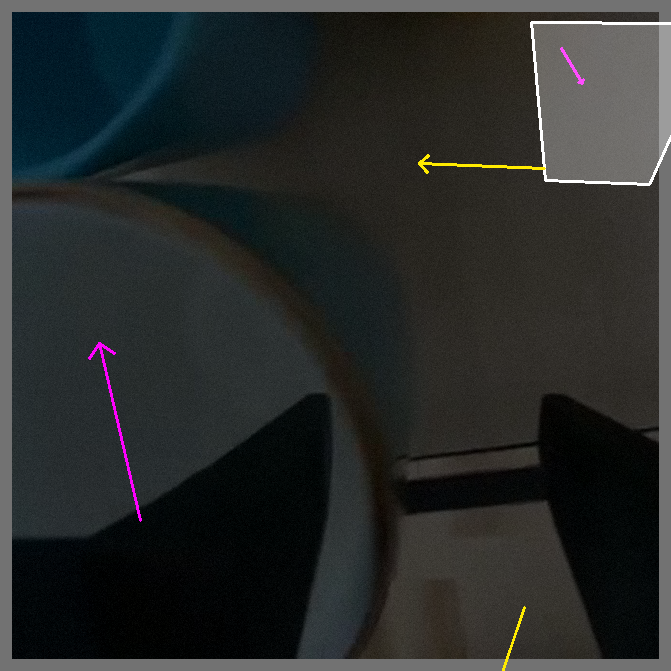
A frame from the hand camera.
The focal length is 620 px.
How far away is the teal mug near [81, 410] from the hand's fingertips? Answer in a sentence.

The gap is 69mm.

